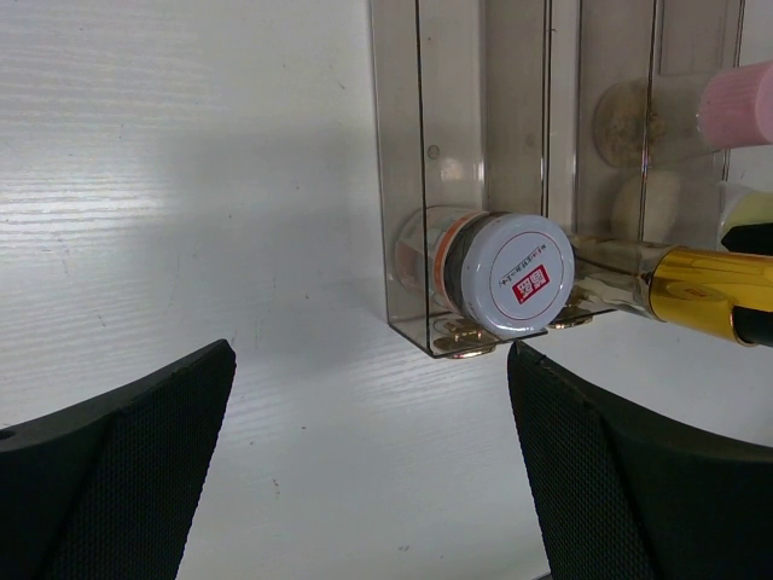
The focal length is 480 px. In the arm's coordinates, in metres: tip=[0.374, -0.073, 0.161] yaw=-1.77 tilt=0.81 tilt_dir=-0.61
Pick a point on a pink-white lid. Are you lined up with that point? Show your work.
Pink-white lid: at (737, 102)
Going straight down, the gripper lands at: (281, 285)
Error right in the image ≈ 0.239 m
Error up in the image ≈ 0.108 m
Image right, in the arm's axes = (cos(yaw), sin(yaw)) = (cos(-1.77), sin(-1.77)) = (-0.198, -0.980)
Image up, in the arm's axes = (-sin(yaw), cos(yaw)) = (0.980, -0.198)
Move = error right · image right + error up · image up = 0.239 · (-0.198, -0.980) + 0.108 · (0.980, -0.198) = (0.059, -0.256) m
Target = tip + move = (0.374, -0.073) + (0.059, -0.256) = (0.433, -0.329) m
Length of the move = √(0.059² + (-0.256)²) = 0.263 m
Lined up (within 0.02 m)? 0.263 ≥ 0.02, so no
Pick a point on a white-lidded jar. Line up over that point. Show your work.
White-lidded jar: at (500, 268)
Going straight down, the gripper lands at: (281, 285)
Error right in the image ≈ 0.087 m
Error up in the image ≈ 0.018 m
Image right, in the arm's axes = (cos(yaw), sin(yaw)) = (cos(-1.77), sin(-1.77)) = (-0.198, -0.980)
Image up, in the arm's axes = (-sin(yaw), cos(yaw)) = (0.980, -0.198)
Move = error right · image right + error up · image up = 0.087 · (-0.198, -0.980) + 0.018 · (0.980, -0.198) = (0.000, -0.089) m
Target = tip + move = (0.374, -0.073) + (0.000, -0.089) = (0.374, -0.162) m
Length of the move = √(0.000² + (-0.089)²) = 0.089 m
Already lined up (within 0.02 m)? 0.089 ≥ 0.02, so no
